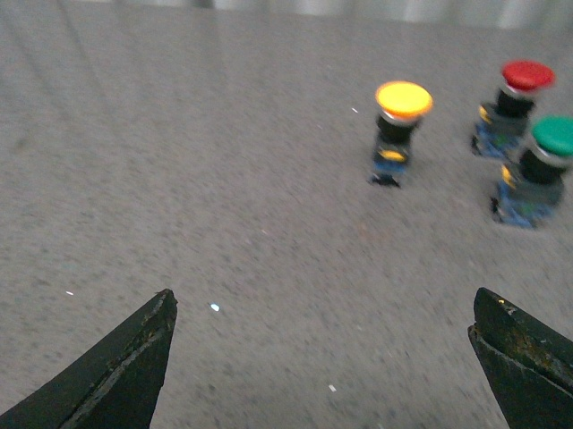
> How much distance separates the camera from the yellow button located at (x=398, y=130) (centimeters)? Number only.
25.8
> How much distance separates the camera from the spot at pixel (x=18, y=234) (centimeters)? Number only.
26.4
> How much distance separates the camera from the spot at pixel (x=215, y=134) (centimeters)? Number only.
34.8
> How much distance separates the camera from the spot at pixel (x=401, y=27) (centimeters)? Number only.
53.8
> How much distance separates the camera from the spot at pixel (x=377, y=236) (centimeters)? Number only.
25.7
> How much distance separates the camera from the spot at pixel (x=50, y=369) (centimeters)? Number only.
19.6
